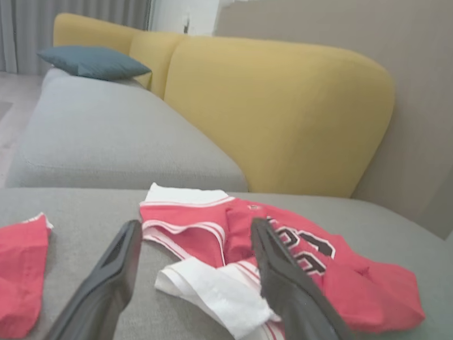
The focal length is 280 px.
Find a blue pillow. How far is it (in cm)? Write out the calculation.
Pixel: (99, 63)
Opposite edges: (39, 56), (149, 68)
Size in the image = √((149 - 39)² + (68 - 56)²) = 111 px
Real size ≈ 63.3 cm
Distance = focal length × real size / size in the image = 280 × 63.3 / 111 = 159.7 cm
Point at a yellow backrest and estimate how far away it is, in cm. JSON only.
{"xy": [288, 101], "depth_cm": 67.4}
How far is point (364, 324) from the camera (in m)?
0.23
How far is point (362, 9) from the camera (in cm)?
83.1
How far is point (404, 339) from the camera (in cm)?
27.8
